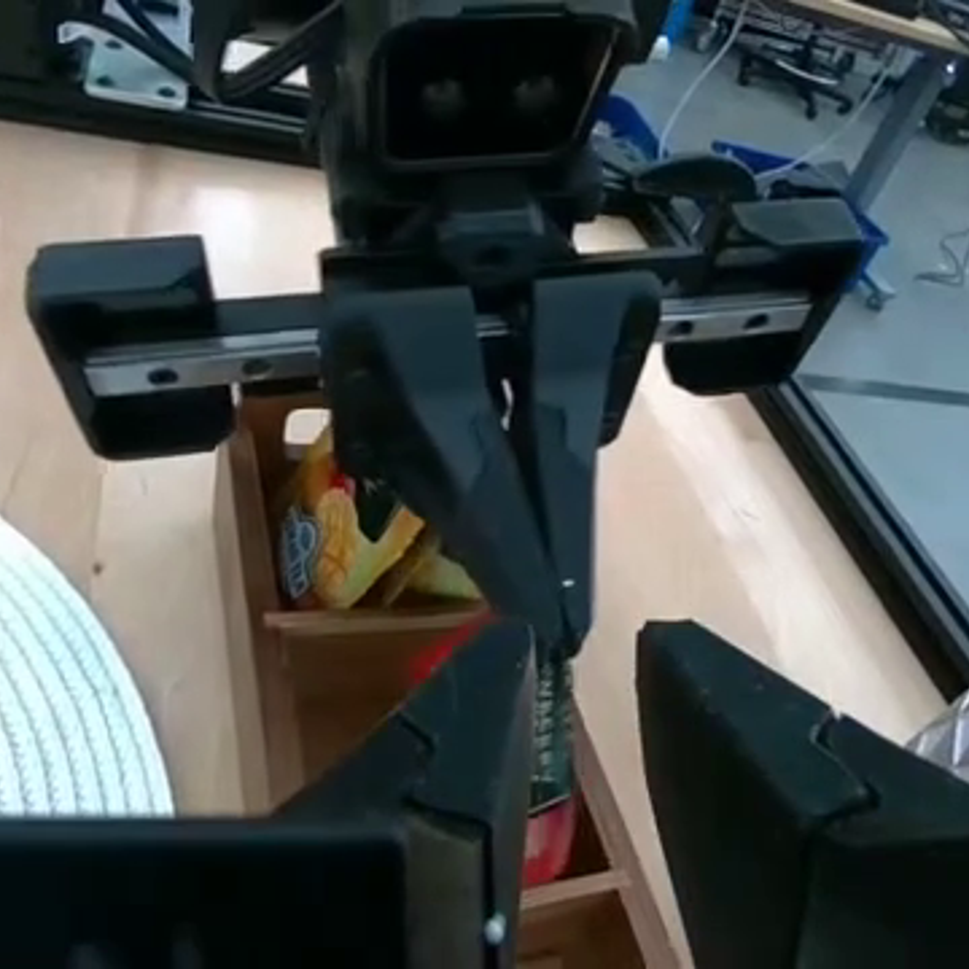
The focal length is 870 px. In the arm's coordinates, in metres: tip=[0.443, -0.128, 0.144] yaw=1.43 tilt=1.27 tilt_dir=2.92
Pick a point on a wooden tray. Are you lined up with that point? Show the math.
Wooden tray: at (318, 660)
Where the gripper would land if it went straight down: below the picture
Gap right in the picture ≈ -0.031 m
Gap up in the picture ≈ 0.073 m
Picture right, in the arm's axes = (cos(yaw), sin(yaw)) = (cos(1.43), sin(1.43)) = (0.140, 0.990)
Picture up, in the arm's axes = (-sin(yaw), cos(yaw)) = (-0.990, 0.140)
Move = gap right × picture right + gap up × picture up = -0.031 × (0.140, 0.990) + 0.073 × (-0.990, 0.140) = (-0.077, -0.020) m
Goal = tip + move = (0.443, -0.128) + (-0.077, -0.020) = (0.366, -0.148) m
Length of the move = √((-0.077)² + (-0.020)²) = 0.080 m
Lined up (within 0.02 m)? 0.080 ≥ 0.02, so no
